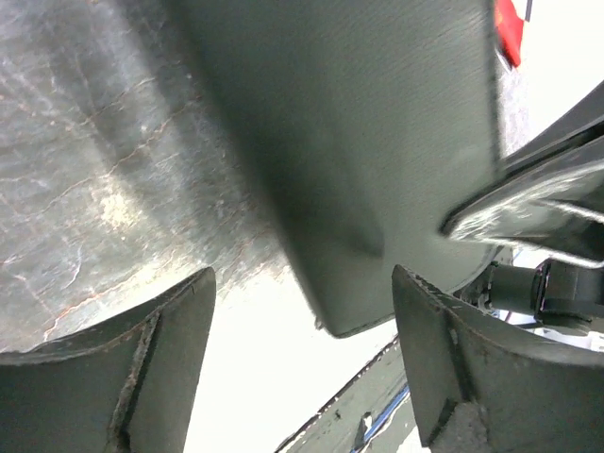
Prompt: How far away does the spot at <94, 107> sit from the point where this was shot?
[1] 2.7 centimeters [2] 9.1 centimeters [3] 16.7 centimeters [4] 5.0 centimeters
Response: 3

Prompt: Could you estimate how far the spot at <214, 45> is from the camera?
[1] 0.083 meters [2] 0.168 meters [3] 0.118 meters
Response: 3

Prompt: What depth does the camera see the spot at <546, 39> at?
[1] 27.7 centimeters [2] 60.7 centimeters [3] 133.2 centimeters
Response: 2

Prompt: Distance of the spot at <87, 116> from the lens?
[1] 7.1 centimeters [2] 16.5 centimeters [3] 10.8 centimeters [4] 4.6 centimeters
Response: 2

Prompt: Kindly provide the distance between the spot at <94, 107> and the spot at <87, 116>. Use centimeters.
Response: 0.6 centimeters.

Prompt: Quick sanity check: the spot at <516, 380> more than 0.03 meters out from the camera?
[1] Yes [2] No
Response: 1

